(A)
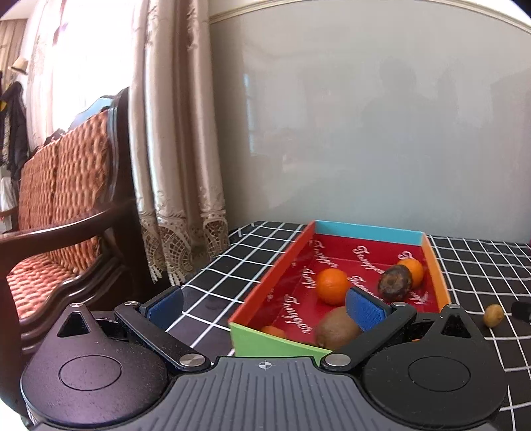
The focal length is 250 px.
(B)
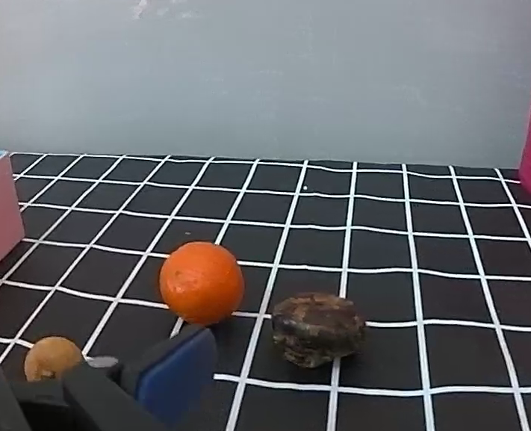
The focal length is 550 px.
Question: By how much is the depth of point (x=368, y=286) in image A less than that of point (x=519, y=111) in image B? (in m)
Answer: 0.148 metres

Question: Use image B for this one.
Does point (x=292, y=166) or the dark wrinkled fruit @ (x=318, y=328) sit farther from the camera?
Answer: point (x=292, y=166)

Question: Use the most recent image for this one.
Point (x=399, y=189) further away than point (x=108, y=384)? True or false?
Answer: true

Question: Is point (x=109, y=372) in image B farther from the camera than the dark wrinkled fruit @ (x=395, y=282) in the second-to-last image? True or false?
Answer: false

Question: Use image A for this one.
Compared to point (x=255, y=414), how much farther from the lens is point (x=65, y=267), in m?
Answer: 0.664 metres

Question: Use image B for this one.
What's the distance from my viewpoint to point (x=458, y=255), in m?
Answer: 0.317 metres

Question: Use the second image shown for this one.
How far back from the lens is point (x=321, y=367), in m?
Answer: 0.239 metres

